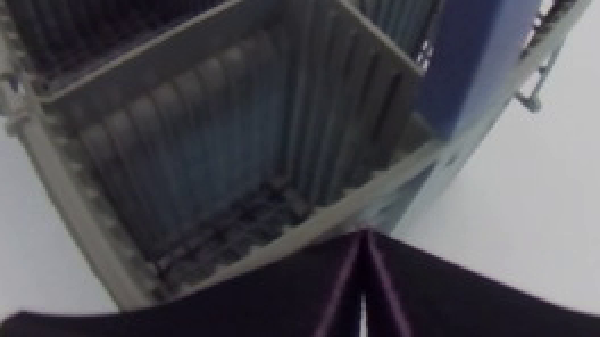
Input: Where along the depth axis is the point at (548,171), counting from the camera in centimetres? No need to be exact. Digits only.
Output: 24
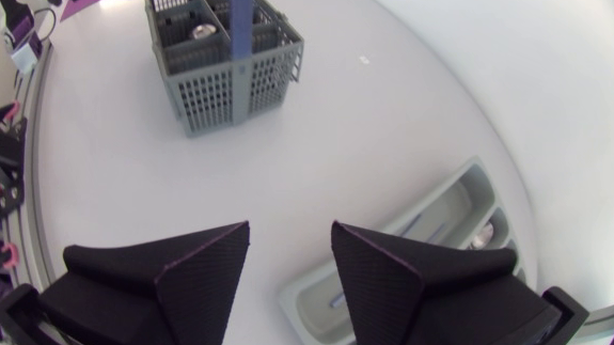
Input: Where along the depth axis is the point at (336,78), counting from the camera in centimetres? No need to be exact. Digits only.
Output: 39
